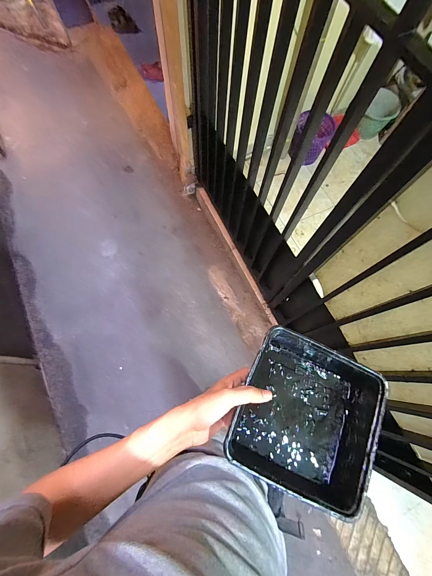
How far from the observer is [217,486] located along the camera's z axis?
0.381m

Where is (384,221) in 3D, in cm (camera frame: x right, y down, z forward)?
(39.6, -15.7, 60.4)

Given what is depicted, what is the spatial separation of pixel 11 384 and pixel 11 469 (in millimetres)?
385

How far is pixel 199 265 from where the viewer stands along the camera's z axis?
1.798 m

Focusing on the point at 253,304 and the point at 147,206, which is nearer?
the point at 253,304

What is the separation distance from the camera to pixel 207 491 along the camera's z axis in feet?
1.200

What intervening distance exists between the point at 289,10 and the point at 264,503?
1005 mm

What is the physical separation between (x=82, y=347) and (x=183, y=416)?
1.496 meters

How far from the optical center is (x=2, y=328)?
155.2cm

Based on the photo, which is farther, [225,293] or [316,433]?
[225,293]

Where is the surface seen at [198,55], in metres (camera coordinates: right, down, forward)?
(-0.076, -0.989, 1.089)

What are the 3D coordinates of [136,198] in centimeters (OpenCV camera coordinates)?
(-62.8, -71.1, 202.7)

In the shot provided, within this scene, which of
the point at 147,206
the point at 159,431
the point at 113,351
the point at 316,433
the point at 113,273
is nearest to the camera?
the point at 159,431

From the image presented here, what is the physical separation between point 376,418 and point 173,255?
1.609 m

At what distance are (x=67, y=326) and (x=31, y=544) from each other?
166.2 cm

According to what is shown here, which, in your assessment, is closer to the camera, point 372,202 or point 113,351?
point 372,202

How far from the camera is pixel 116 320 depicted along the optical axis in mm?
1684

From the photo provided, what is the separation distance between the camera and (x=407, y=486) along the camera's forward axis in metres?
0.955

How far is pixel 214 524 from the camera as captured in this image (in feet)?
0.997

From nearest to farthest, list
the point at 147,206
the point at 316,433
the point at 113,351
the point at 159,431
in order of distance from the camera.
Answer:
the point at 159,431 → the point at 316,433 → the point at 113,351 → the point at 147,206

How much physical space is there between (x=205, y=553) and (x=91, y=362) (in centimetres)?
154.8

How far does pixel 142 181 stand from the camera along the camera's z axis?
2.082 metres

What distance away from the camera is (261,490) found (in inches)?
17.43
